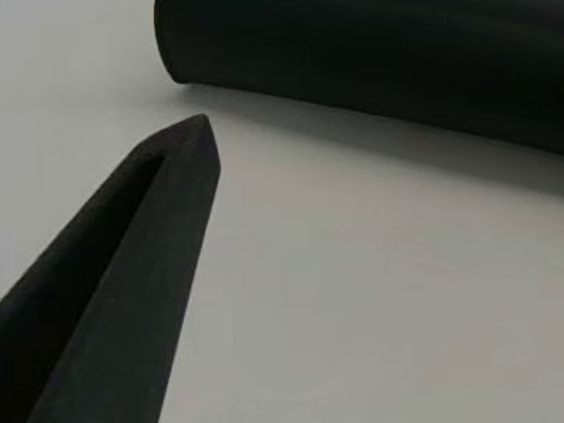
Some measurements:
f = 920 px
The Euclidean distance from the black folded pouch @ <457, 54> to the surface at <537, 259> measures 6.1 centimeters.
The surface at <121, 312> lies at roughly 9.4 centimeters from the camera.
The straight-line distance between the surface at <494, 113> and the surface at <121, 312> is 17.4 centimeters.
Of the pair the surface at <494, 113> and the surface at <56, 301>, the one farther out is the surface at <494, 113>.
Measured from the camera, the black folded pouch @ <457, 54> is 24.8 centimeters away.
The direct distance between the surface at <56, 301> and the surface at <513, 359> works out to 14.0 centimeters.
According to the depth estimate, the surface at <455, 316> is 22.4 centimeters from the camera.
